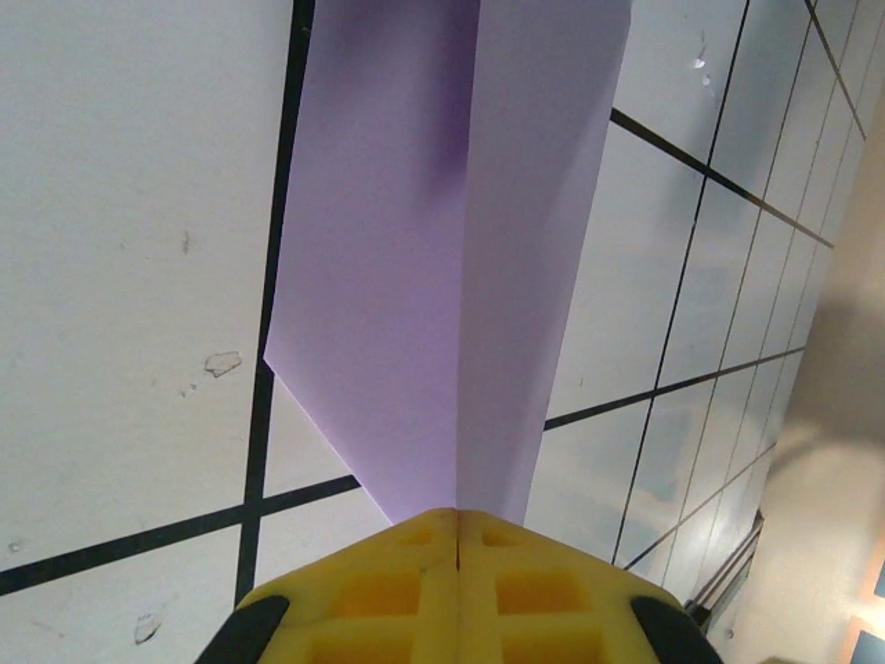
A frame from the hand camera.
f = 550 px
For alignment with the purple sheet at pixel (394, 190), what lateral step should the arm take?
Left 0.4 in.
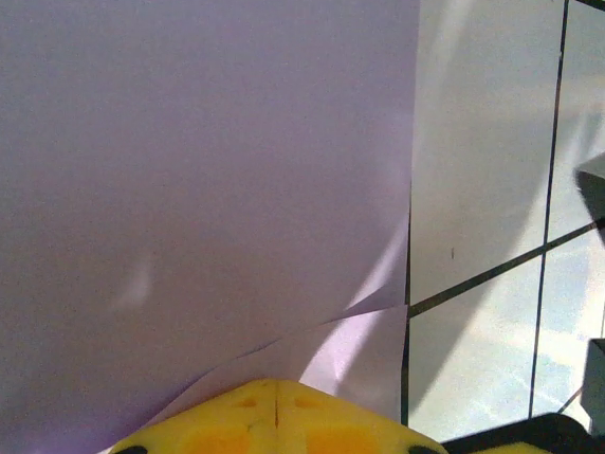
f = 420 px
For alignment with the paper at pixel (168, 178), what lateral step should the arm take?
Left 0.7 in.
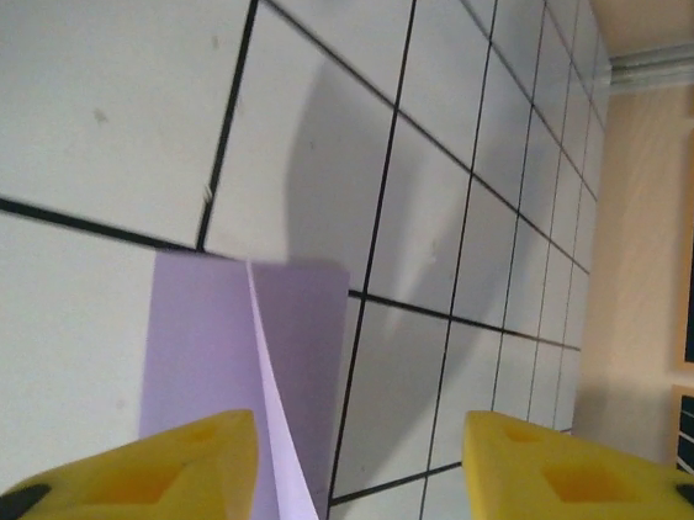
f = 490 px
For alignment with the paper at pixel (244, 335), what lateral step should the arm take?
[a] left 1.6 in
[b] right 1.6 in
[a]
